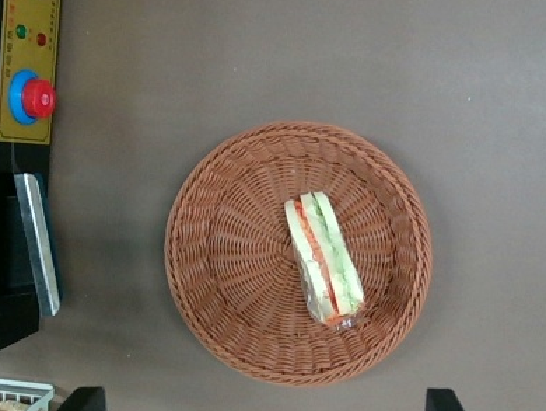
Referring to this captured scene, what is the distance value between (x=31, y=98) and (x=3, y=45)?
0.058 m

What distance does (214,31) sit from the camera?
2.076ft

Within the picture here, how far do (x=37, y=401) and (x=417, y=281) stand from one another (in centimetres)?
48.5

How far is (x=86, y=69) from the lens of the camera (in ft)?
2.175

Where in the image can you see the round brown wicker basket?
[223, 257]

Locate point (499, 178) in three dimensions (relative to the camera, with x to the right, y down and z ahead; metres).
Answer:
(0.254, -0.030, 0.595)

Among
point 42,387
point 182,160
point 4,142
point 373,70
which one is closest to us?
point 4,142

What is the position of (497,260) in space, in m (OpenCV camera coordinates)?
(0.258, 0.063, 0.604)

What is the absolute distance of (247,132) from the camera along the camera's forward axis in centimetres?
58.8

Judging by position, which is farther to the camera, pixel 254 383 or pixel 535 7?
pixel 254 383

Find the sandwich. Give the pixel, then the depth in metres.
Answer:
(325, 260), 0.577 metres

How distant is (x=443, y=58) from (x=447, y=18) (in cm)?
4.2

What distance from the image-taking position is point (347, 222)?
24.30 inches

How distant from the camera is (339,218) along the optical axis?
619 millimetres

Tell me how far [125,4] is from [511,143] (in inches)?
18.46

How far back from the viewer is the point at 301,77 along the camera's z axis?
2.038 ft

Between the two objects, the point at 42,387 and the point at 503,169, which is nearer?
the point at 503,169

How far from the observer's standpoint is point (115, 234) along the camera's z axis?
2.227 ft

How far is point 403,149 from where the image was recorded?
61.0 centimetres
